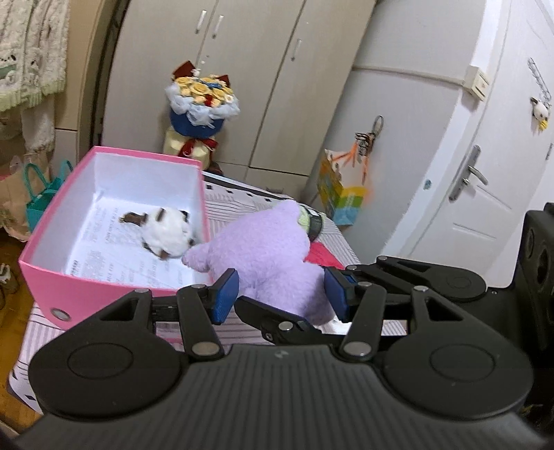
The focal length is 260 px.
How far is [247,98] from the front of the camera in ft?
3.473

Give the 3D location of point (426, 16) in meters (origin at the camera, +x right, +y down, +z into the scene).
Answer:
(0.599, -0.804, 0.690)

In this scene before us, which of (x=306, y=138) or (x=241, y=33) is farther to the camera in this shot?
(x=306, y=138)

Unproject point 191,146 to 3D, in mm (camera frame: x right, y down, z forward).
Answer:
(-319, -244, 884)

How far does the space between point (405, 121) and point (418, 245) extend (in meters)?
0.475

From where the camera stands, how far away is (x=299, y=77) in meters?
1.074

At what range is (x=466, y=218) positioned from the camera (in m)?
0.887

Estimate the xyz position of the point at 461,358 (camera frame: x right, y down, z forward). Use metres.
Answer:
(0.047, 0.037, 0.046)

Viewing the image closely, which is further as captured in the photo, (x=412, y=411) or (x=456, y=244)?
(x=456, y=244)

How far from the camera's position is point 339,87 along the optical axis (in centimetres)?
116.6

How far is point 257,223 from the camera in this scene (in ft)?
0.623

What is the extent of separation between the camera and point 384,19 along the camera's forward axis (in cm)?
93.8

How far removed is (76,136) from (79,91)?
0.732ft

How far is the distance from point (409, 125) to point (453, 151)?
192 millimetres

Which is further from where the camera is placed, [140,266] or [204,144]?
[204,144]

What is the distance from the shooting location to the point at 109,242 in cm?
35.0

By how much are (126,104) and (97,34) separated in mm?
428

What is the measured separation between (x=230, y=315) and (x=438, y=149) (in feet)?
2.476

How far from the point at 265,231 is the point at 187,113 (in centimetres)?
71.9

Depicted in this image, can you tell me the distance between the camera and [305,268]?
167 millimetres

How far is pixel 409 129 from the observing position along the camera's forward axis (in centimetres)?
80.8

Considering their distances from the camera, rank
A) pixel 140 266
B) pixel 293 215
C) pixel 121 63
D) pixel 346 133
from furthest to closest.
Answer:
pixel 346 133 > pixel 121 63 > pixel 140 266 > pixel 293 215

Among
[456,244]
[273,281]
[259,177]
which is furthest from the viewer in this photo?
[259,177]
